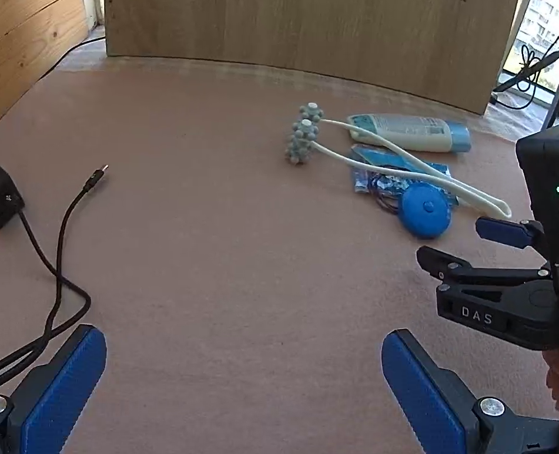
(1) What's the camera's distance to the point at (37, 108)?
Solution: The z-distance from the camera to the point at (37, 108) is 349 mm.
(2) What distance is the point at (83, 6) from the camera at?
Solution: The point at (83, 6) appears at a camera distance of 446 mm.
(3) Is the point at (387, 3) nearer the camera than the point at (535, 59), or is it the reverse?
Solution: Weighing the point at (387, 3) against the point at (535, 59) for camera distance, the nearer is the point at (387, 3).
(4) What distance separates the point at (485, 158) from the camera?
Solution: Judging by eye, the point at (485, 158) is 387 mm from the camera.
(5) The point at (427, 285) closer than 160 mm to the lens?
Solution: No
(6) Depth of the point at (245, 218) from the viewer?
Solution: The z-distance from the camera to the point at (245, 218) is 285 mm.
